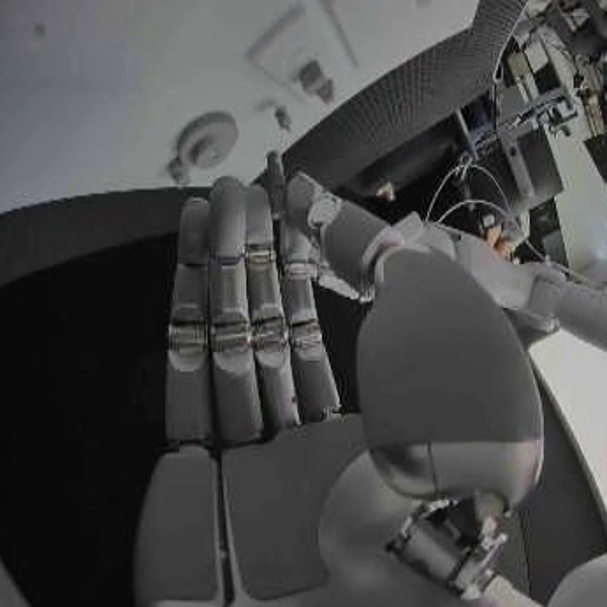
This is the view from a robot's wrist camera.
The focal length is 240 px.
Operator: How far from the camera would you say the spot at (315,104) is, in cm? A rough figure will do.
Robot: From the viewpoint of this photo, the spot at (315,104) is 25 centimetres away.
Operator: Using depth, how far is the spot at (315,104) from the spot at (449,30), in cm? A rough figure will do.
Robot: A straight line from the spot at (315,104) to the spot at (449,30) would be 19 centimetres long.
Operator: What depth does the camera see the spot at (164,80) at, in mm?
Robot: The spot at (164,80) is at a depth of 121 millimetres.
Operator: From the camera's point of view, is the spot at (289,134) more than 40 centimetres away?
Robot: no
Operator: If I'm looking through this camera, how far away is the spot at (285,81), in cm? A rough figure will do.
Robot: Seen from the camera, the spot at (285,81) lies at a depth of 19 centimetres.
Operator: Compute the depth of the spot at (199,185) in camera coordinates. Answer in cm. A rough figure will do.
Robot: The spot at (199,185) lies at roughly 29 centimetres from the camera.
